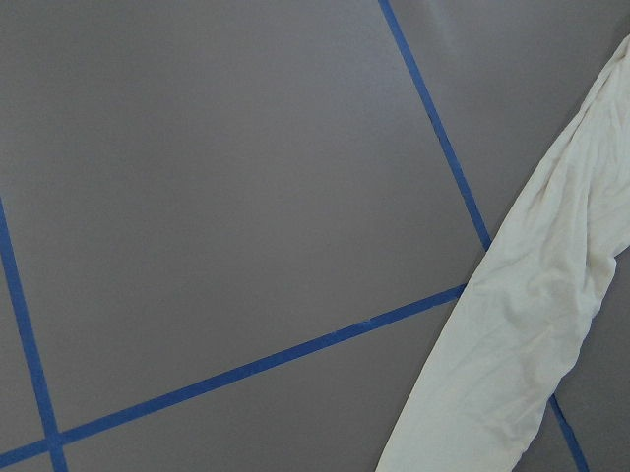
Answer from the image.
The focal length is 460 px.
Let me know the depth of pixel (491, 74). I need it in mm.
Estimated at 468 millimetres.
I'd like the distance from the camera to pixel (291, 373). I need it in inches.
The camera is 15.0 inches from pixel (291, 373).
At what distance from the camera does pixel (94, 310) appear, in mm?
Roughly 373 millimetres.
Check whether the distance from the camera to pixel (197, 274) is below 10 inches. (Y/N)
N
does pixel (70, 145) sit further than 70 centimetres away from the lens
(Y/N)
N
